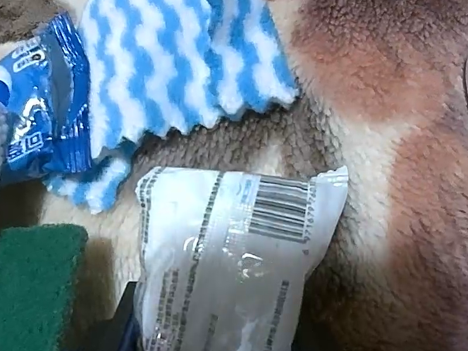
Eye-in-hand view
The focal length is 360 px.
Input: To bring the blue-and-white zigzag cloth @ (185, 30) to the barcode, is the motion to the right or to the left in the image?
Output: right
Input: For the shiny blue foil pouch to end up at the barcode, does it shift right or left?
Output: right
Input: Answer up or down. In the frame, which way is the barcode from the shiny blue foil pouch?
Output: down
